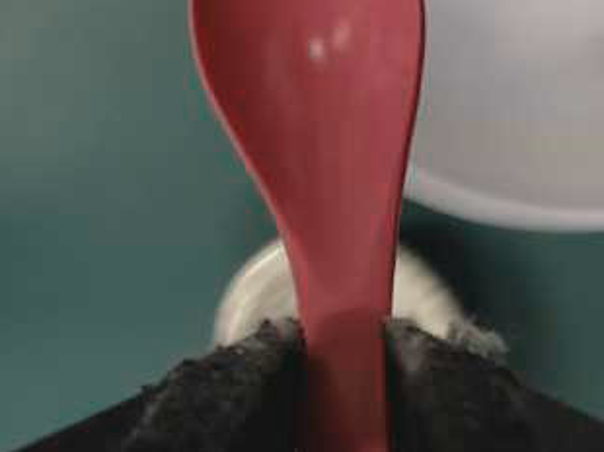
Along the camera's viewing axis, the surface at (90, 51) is 32.9 cm out.
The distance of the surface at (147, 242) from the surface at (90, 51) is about 5.1 cm.
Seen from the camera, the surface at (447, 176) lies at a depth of 24.7 cm.
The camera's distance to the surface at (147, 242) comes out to 33.6 cm.
